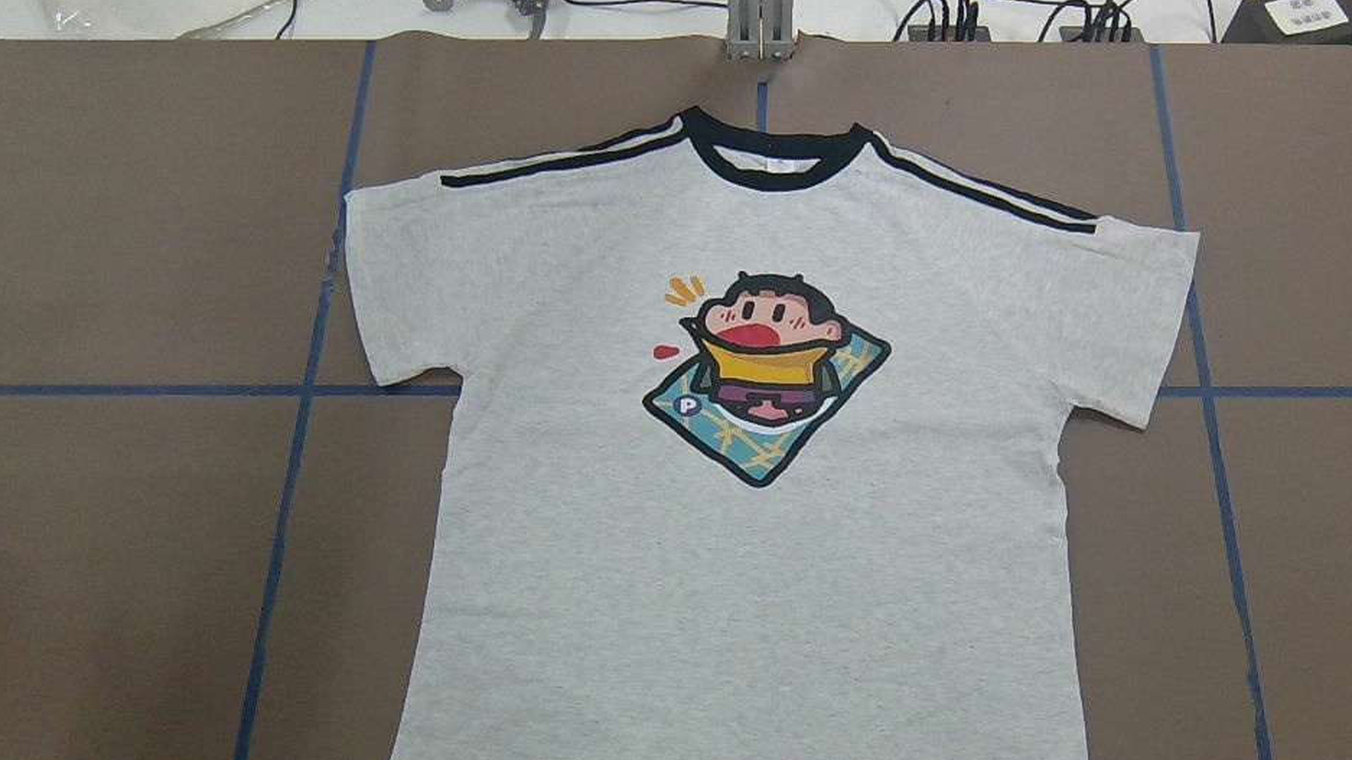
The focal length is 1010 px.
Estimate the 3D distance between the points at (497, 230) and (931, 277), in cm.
41.3
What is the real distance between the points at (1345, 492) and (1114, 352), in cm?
22.8
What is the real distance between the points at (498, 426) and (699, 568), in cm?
22.1
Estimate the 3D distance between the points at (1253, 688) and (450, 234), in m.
0.813
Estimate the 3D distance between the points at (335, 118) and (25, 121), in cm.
30.4
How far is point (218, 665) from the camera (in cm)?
80.7
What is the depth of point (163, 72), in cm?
102.4
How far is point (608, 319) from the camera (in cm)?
92.9
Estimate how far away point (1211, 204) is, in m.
0.977
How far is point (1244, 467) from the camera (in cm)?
87.6
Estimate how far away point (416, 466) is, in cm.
86.9
